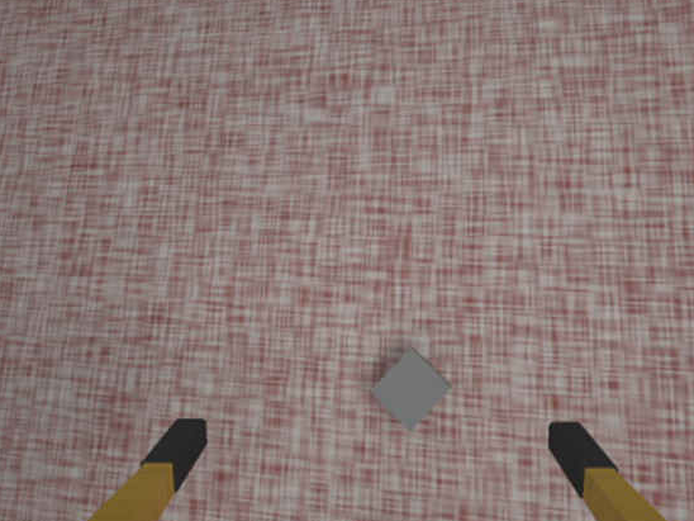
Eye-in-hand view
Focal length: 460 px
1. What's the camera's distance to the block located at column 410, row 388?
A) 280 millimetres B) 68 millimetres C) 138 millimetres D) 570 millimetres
A) 280 millimetres
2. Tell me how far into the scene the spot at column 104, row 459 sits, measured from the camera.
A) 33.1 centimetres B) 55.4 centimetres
A) 33.1 centimetres
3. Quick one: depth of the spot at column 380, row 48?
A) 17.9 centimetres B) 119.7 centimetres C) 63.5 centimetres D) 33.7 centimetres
D) 33.7 centimetres
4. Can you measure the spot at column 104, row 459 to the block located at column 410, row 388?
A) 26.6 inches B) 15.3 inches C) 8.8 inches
C) 8.8 inches
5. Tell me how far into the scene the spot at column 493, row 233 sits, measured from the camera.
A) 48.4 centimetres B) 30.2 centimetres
B) 30.2 centimetres
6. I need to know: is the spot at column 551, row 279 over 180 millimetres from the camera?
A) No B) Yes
B) Yes
